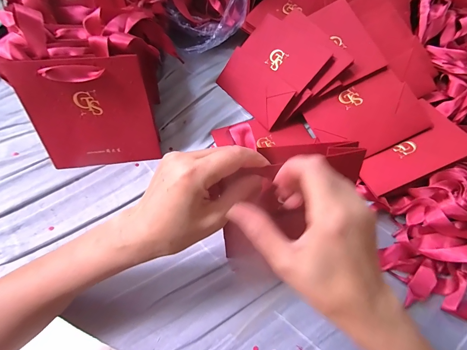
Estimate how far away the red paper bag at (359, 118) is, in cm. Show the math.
Endpoints: (318, 140), (414, 94)
True size ≈ 15.1 cm
Size in the image = √((414 − 318)² + (140 − 94)²) = 106 px
Focal length ≈ 260 px
Depth = focal length × true size / size in the image = 260 × 15.1 / 106 = 37.0 cm
